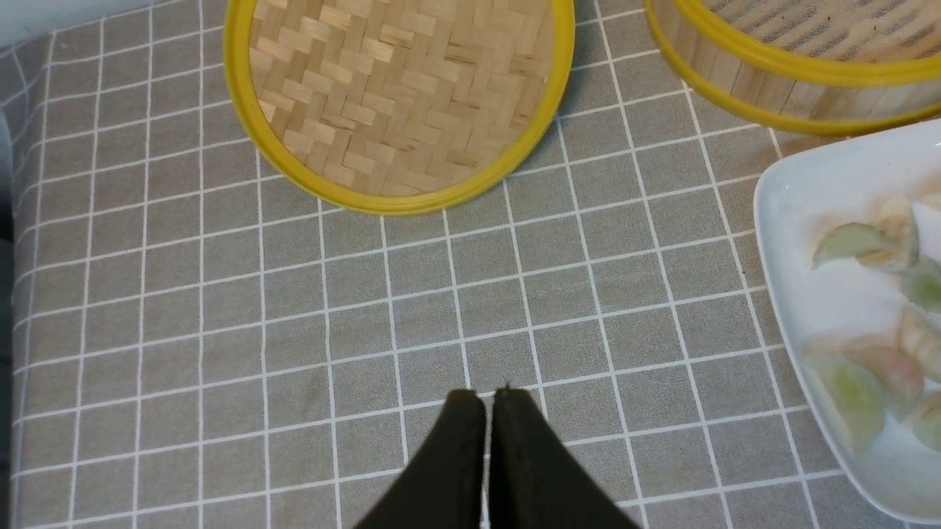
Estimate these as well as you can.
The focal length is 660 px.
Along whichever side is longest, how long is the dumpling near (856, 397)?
5.3 centimetres
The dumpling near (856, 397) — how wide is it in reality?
2.9 centimetres
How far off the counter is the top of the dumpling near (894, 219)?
3.4 centimetres
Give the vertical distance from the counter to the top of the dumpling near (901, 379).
1.8 centimetres
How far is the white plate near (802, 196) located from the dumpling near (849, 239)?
4.5 centimetres
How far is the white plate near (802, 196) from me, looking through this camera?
43.6 centimetres
